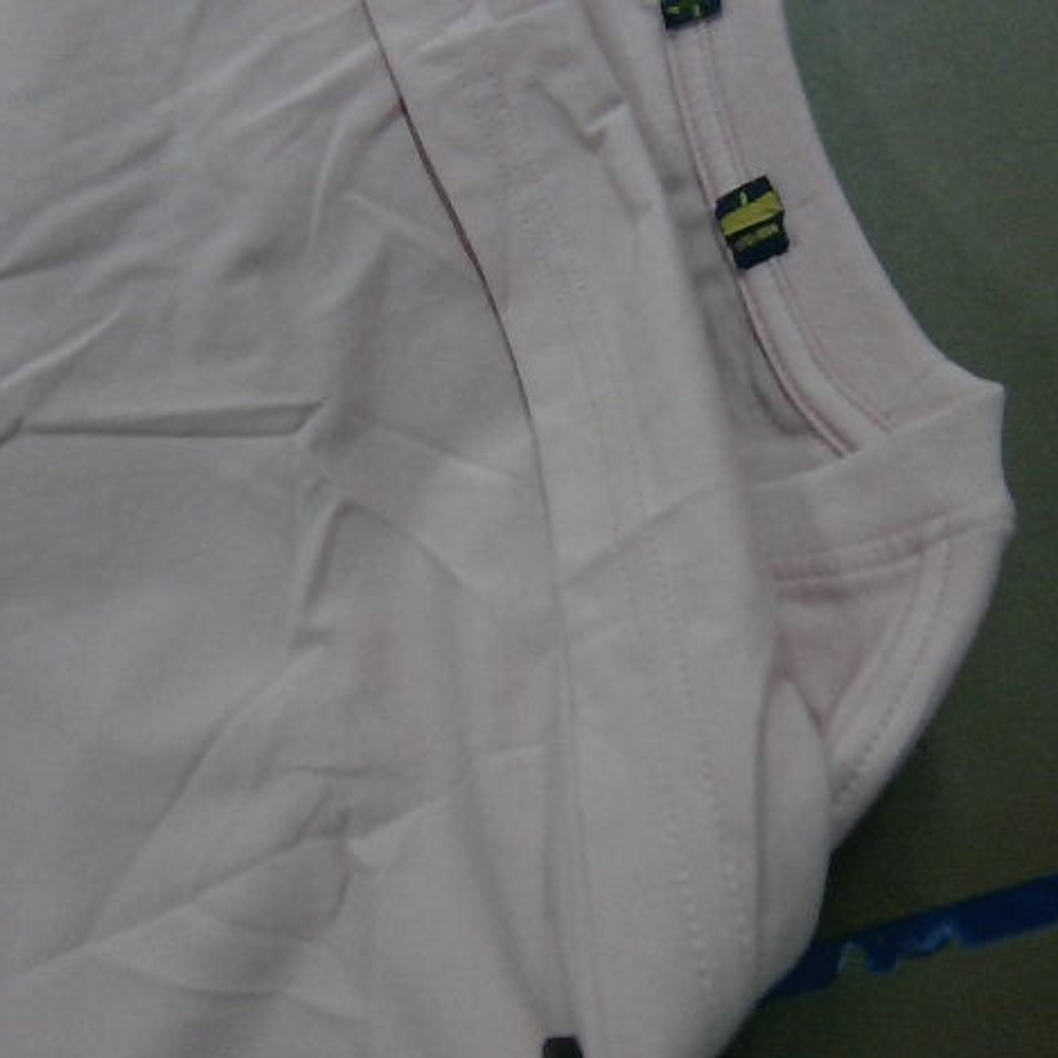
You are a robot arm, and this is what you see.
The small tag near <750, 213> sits 211 millimeters from the camera.
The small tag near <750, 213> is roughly 13 millimeters across.
